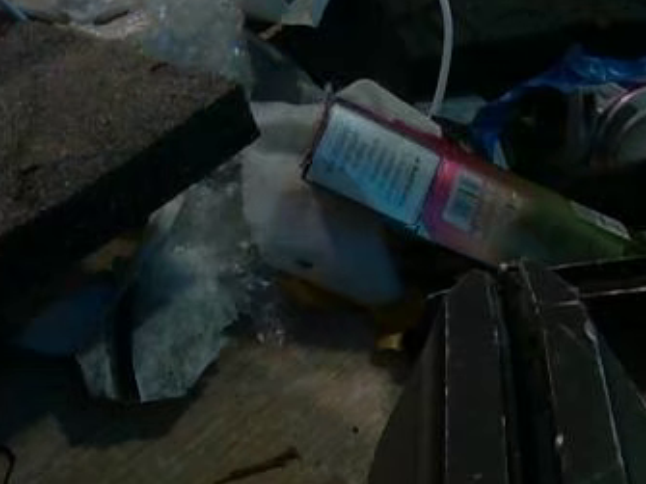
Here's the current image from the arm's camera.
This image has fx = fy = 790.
Input: From the camera's point of view, is point (x=166, y=97) or point (x=54, y=220) farther away? Tell me briefly.
Output: For point (x=54, y=220) versus point (x=166, y=97), the deeper object is point (x=166, y=97).
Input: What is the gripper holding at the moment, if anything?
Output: Nothing
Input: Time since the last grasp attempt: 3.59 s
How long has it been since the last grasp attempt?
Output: 3.59 s
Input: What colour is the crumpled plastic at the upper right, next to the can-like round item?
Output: Blue
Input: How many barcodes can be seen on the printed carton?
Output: One
